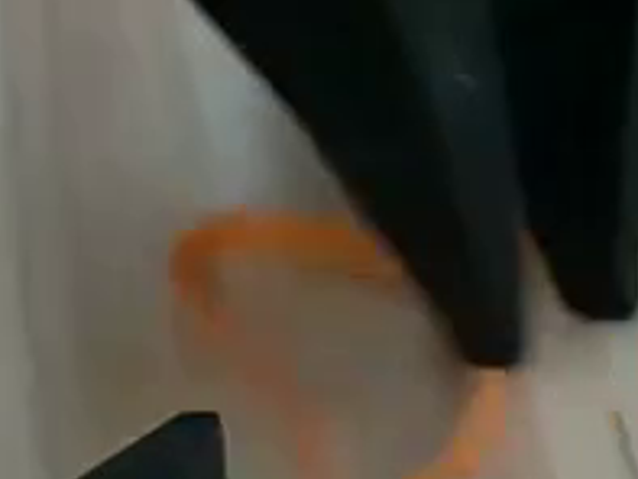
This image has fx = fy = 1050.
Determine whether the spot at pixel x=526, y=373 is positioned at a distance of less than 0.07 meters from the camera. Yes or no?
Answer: no
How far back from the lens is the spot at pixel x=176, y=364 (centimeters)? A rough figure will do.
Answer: ~17 centimeters
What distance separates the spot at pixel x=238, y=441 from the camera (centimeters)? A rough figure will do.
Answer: ~16 centimeters
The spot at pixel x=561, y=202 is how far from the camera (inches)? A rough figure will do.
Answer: ~6 inches
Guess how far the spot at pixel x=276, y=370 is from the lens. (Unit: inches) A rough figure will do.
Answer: ~6 inches
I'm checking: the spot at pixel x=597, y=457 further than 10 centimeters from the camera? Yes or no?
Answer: yes
